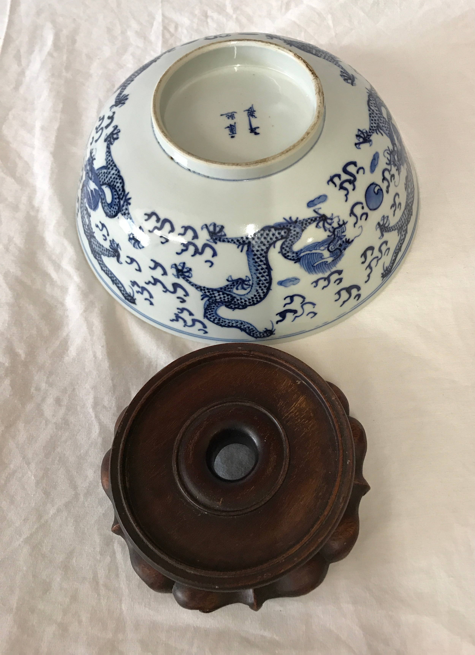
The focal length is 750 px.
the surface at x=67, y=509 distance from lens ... 488 mm.
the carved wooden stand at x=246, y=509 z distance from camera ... 426 mm.
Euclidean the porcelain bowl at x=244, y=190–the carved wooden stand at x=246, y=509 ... 183 mm.
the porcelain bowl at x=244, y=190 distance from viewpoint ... 440 mm.
